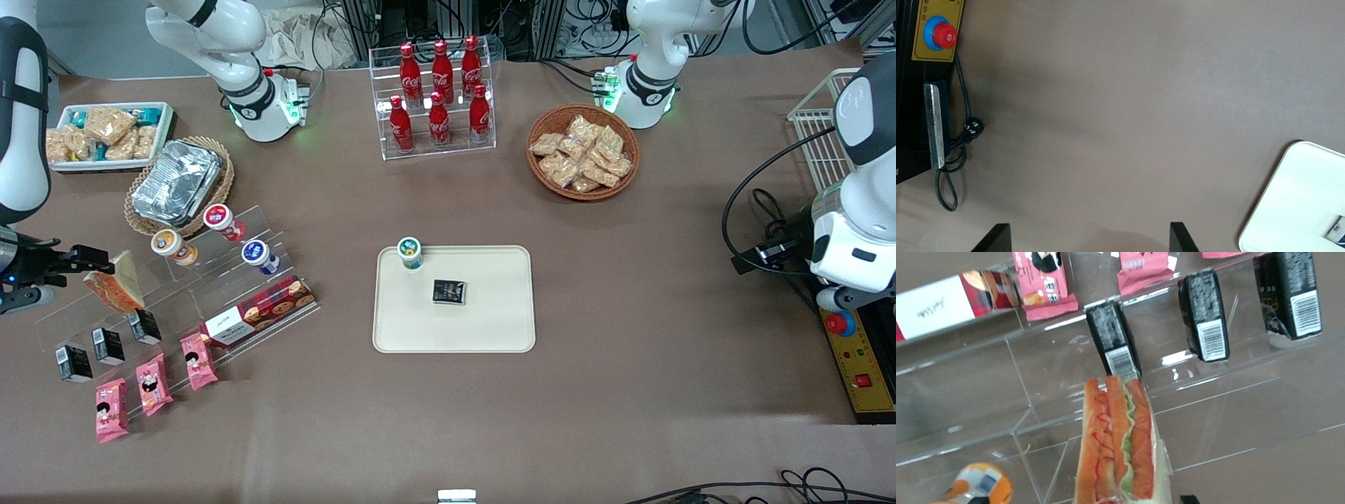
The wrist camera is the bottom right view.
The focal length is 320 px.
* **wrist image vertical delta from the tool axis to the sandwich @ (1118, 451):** Up 9 millimetres
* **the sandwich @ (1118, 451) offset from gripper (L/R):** Right 16 millimetres
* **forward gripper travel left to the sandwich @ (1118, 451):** 45 millimetres
